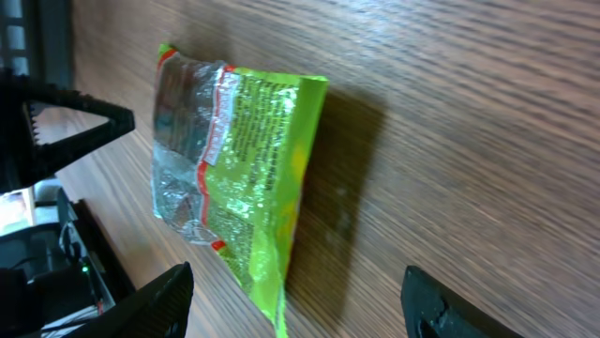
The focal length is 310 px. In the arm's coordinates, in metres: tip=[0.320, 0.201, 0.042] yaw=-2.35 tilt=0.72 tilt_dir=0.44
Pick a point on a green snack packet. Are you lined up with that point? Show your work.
Green snack packet: pixel (236, 114)
Going straight down, the gripper lands at: (375, 228)
Offset right in the image ≈ -0.061 m
Offset up in the image ≈ 0.050 m
Image right, in the arm's axes = (cos(yaw), sin(yaw)) = (cos(-2.35), sin(-2.35)) = (-0.703, -0.711)
Image up, in the arm's axes = (-sin(yaw), cos(yaw)) = (0.711, -0.703)
Move = offset right × image right + offset up × image up = -0.061 × (-0.703, -0.711) + 0.050 × (0.711, -0.703) = (0.078, 0.008) m
New position = tip + move = (0.320, 0.201) + (0.078, 0.008) = (0.398, 0.209) m
Distance to move = √(0.078² + 0.008²) = 0.078 m
Lined up (within 0.02 m)? 0.078 ≥ 0.02, so no
